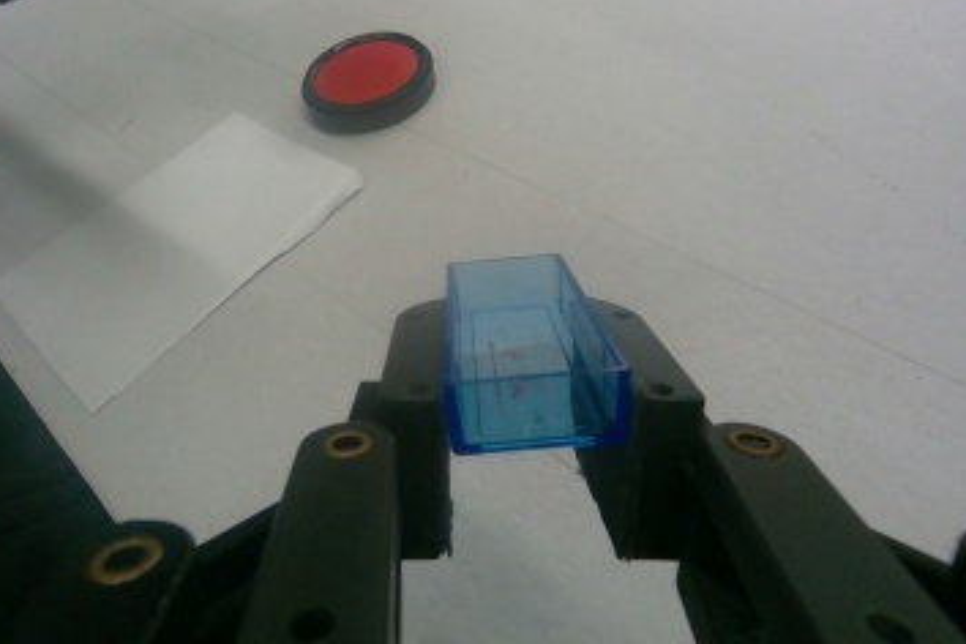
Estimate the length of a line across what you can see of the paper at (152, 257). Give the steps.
Real span ≈ 14.5 cm
Endpoints: (42, 349), (292, 142)
Apparent span = √((292 − 42)² + (349 − 142)²) = 325 px
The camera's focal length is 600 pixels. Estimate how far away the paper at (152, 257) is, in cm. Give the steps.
Distance from the camera = focal length × real span / apparent span = 600 × 14.5 / 325 = 26.8 cm
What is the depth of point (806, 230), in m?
0.217
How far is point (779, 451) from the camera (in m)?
0.070
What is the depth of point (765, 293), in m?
0.204
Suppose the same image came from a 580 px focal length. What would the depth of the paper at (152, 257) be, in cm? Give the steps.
Distance from the camera = focal length × real span / apparent span = 580 × 14.5 / 325 = 25.9 cm
